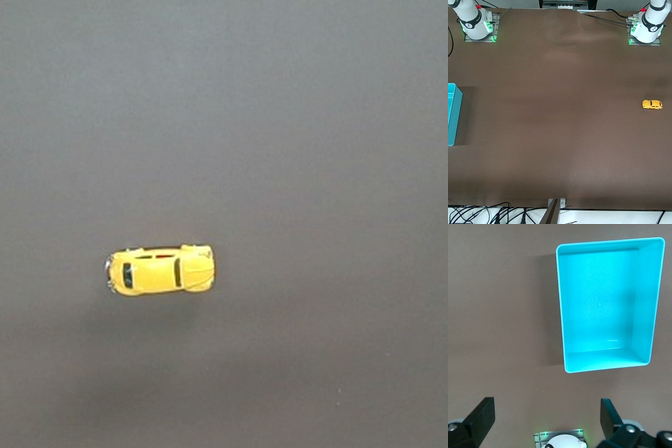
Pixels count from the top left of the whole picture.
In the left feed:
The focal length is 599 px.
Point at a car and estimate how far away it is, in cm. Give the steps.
Location: (160, 268)
Edge pixels: (107, 274), (214, 266)
Apparent span = √((214 - 107)² + (274 - 266)²) = 107 px
Real span ≈ 10.8 cm
Depth = focal length · real span / apparent span = 599 · 10.8 / 107 = 60.5 cm
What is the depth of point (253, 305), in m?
0.634
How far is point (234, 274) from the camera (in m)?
0.626
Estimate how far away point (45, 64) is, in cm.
57.7
